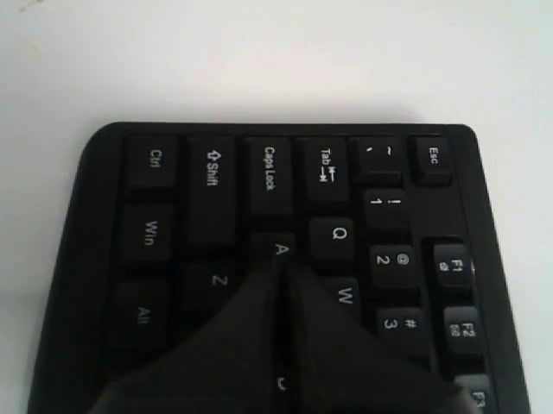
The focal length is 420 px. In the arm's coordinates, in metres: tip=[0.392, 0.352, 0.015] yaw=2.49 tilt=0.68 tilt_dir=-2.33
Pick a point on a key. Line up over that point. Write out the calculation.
Key: pixel (278, 246)
Going straight down, the gripper lands at: (271, 312)
Offset right in the image ≈ 0.000 m
Offset up in the image ≈ 0.019 m
Image right, in the arm's axes = (cos(yaw), sin(yaw)) = (cos(2.49), sin(2.49)) = (-0.795, 0.606)
Image up, in the arm's axes = (-sin(yaw), cos(yaw)) = (-0.606, -0.795)
Move = offset right × image right + offset up × image up = 0.000 × (-0.795, 0.606) + 0.019 × (-0.606, -0.795) = (-0.012, -0.015) m
Goal = tip + move = (0.392, 0.352) + (-0.012, -0.015) = (0.380, 0.337) m
Length of the move = √((-0.012)² + (-0.015)²) = 0.019 m
Lined up before moving (within 0.02 m)? 0.019 < 0.02, so yes
